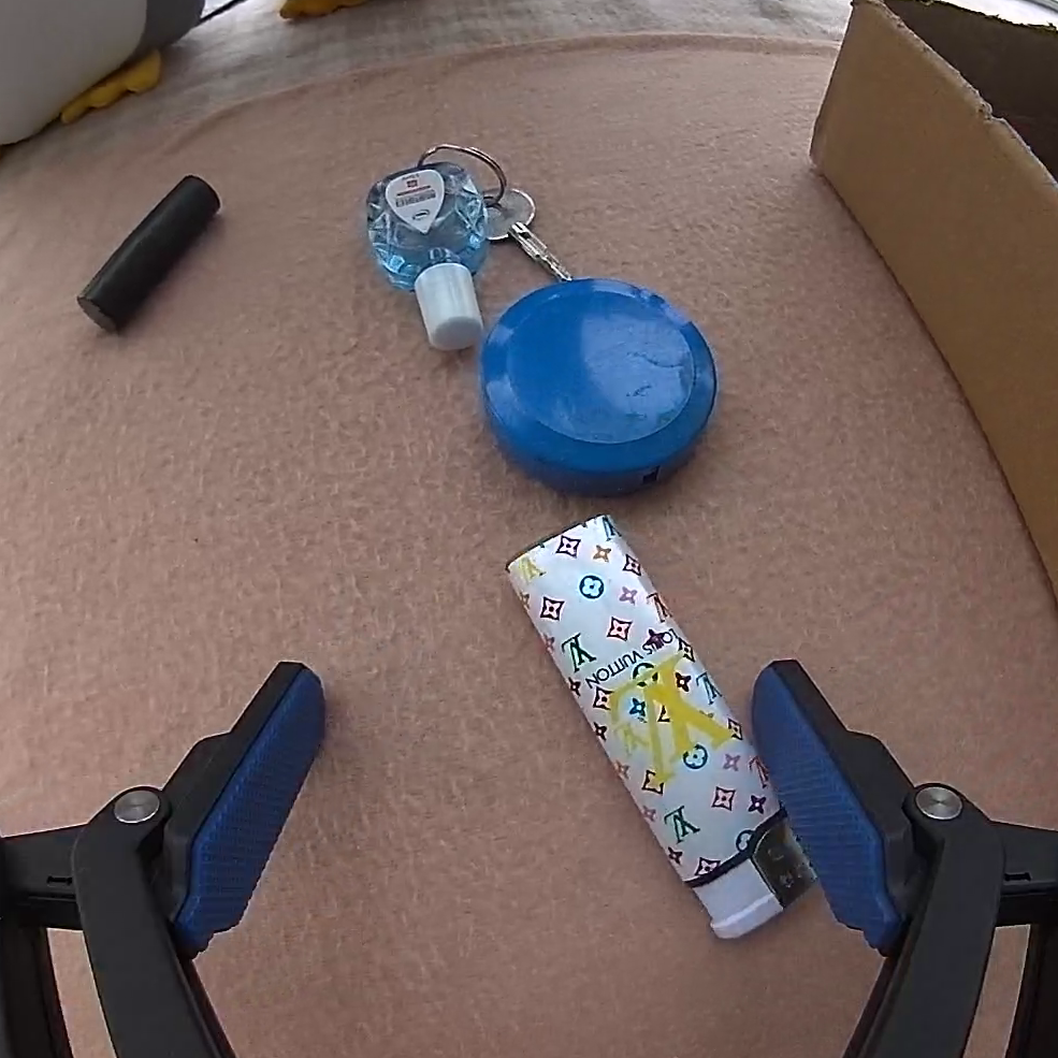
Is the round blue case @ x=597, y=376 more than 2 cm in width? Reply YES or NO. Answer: YES
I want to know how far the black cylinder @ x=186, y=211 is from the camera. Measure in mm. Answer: 159
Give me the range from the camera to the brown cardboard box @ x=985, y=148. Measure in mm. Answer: 104
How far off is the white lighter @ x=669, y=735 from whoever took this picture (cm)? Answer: 10.2
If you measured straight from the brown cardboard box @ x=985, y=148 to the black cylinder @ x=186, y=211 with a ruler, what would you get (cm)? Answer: 20.5
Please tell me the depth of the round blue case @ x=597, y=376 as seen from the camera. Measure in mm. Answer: 129
